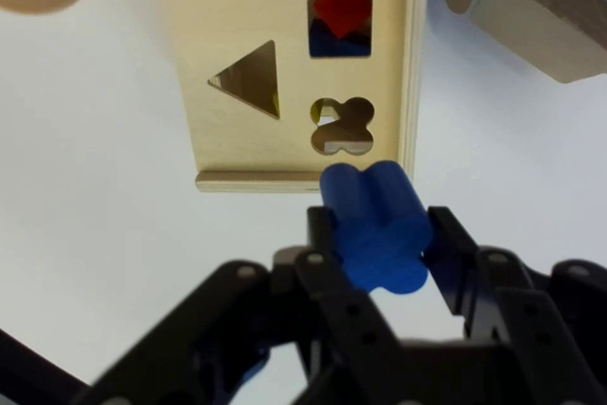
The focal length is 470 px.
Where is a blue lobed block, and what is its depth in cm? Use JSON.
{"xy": [384, 229], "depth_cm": 15.0}
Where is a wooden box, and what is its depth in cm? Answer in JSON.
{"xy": [295, 73], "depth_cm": 26.0}
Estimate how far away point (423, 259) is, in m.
0.163
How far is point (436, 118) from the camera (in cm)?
40.4
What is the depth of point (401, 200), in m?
0.159
